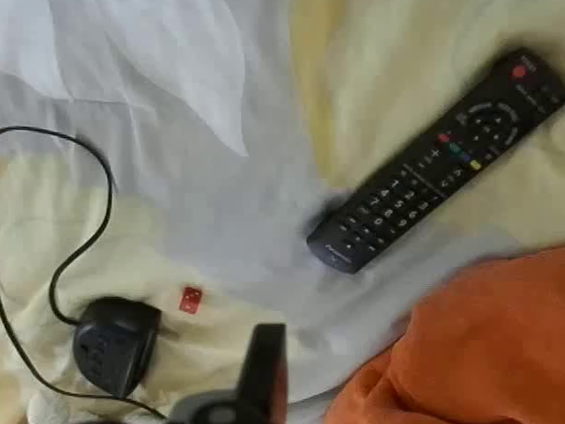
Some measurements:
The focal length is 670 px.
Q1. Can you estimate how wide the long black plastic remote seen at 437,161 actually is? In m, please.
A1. 0.049

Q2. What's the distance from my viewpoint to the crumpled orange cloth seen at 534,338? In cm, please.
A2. 44.8

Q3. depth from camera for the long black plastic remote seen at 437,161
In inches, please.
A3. 18.1

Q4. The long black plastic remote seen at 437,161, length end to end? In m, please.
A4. 0.212

